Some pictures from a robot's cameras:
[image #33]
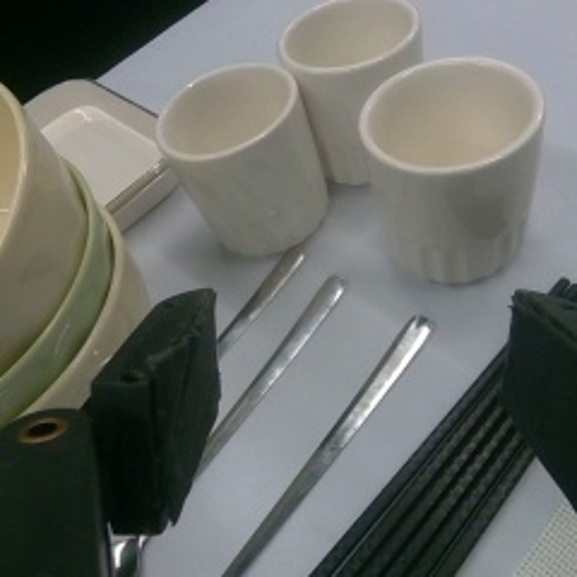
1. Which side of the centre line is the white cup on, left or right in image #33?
right
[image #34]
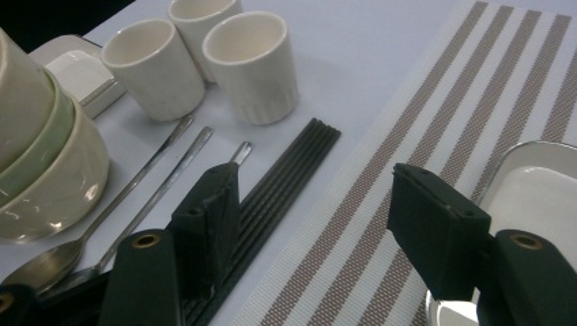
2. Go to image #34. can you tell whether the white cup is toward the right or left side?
left
